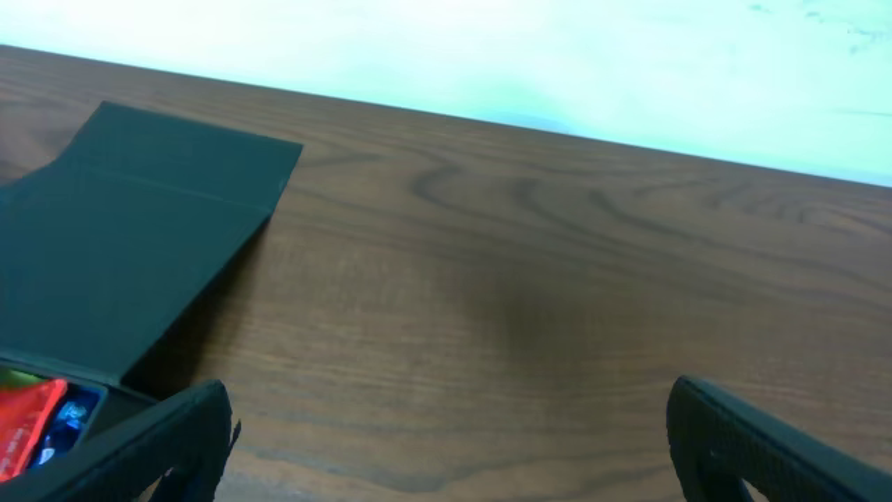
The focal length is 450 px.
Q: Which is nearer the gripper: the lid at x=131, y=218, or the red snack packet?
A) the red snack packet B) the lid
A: A
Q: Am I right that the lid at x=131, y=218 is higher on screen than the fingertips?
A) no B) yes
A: B
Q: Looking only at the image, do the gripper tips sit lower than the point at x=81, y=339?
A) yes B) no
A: A
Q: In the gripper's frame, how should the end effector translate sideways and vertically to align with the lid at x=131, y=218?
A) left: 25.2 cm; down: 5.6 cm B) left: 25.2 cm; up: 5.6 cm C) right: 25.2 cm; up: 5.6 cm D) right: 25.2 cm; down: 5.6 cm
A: A
